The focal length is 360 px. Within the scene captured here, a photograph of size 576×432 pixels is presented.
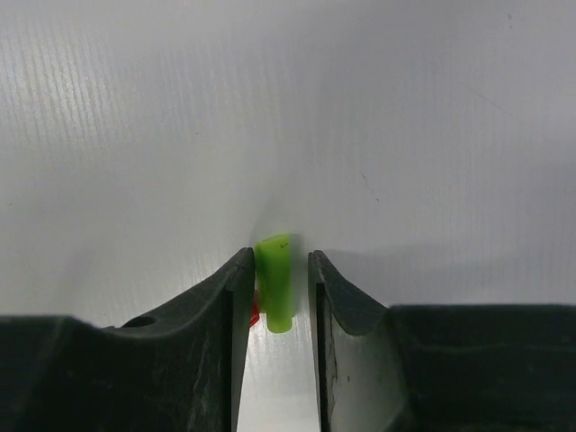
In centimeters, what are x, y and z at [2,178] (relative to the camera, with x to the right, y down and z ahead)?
(-12.5, -1.5, 15.0)

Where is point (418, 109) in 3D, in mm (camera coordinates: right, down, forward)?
(49, -41, 139)

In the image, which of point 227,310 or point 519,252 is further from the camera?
point 519,252

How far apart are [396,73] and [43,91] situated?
0.466ft

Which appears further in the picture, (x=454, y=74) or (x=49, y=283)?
(x=49, y=283)

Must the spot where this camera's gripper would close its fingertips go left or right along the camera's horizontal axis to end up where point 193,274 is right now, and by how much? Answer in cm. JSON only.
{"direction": "left", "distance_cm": 4.1}

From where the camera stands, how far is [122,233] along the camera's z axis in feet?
0.500

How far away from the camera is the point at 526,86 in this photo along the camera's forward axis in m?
0.136

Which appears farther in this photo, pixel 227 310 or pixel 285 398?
pixel 285 398

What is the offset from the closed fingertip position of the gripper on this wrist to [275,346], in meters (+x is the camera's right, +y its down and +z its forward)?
(-0.005, 0.043, 0.010)

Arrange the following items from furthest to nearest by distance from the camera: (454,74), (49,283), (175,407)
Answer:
(49,283) > (454,74) > (175,407)

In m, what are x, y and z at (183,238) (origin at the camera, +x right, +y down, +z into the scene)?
(-0.048, 0.011, 0.152)

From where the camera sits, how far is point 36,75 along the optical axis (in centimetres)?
14.2

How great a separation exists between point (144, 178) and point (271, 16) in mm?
82

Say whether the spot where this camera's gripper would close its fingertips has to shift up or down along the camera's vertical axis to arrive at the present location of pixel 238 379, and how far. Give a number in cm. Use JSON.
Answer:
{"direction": "down", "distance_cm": 3.5}

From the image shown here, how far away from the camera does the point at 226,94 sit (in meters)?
0.141

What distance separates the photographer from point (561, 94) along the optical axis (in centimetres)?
13.6

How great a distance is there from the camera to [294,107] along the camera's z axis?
0.141 m

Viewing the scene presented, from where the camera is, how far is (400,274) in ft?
0.495

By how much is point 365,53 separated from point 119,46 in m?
0.097

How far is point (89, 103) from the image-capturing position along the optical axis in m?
0.143

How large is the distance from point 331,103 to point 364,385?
0.382ft

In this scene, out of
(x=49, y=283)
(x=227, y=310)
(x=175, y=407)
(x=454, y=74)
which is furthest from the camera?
(x=49, y=283)

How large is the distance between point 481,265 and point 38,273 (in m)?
0.195

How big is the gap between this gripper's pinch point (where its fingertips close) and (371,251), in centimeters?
3.5

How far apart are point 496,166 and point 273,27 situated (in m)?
0.104

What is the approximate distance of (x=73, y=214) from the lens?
152mm
